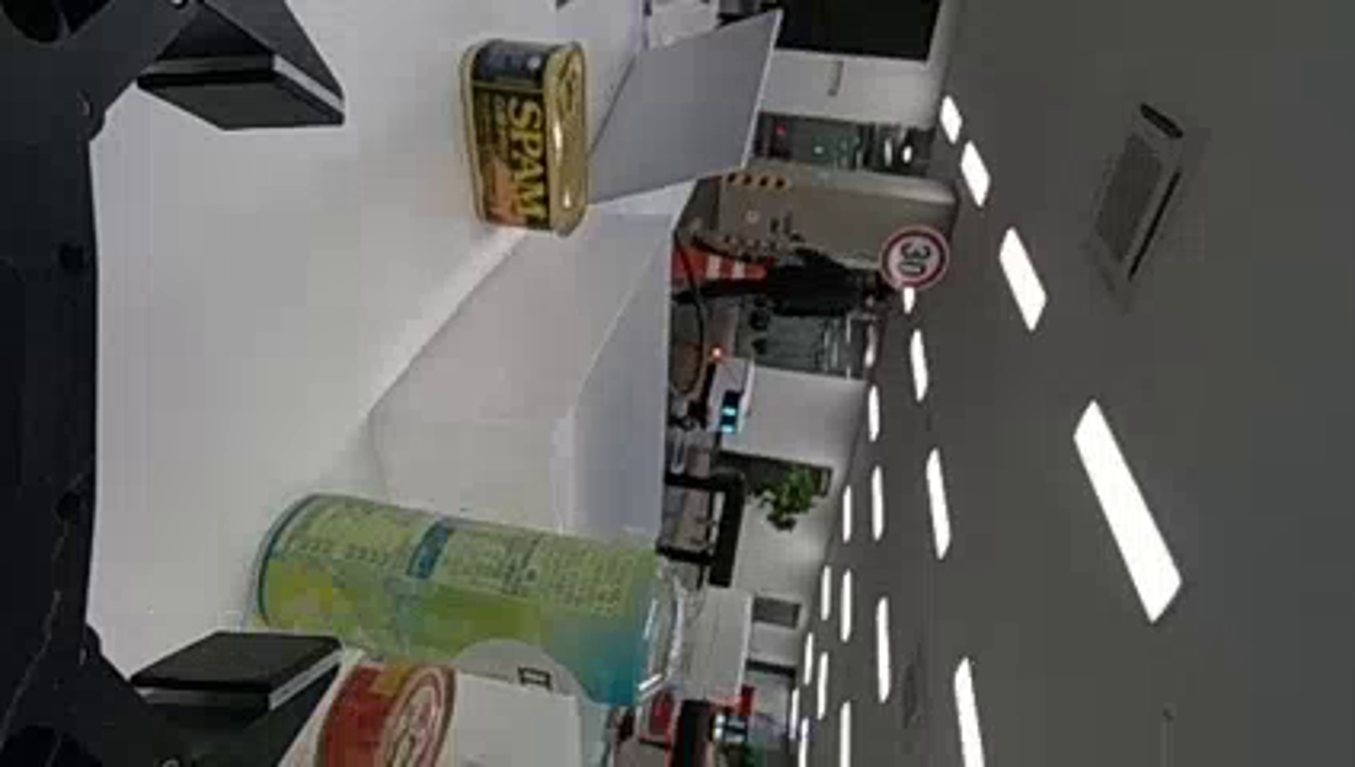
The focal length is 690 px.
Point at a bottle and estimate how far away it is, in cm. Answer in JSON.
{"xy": [464, 580], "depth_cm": 24.5}
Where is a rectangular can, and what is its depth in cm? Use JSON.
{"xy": [525, 135], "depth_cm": 35.5}
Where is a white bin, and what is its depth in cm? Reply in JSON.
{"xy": [480, 375], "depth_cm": 33.2}
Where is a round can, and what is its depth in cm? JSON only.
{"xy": [388, 720], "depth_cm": 31.0}
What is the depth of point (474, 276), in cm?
39.7
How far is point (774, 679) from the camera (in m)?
8.724
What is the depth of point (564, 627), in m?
0.236
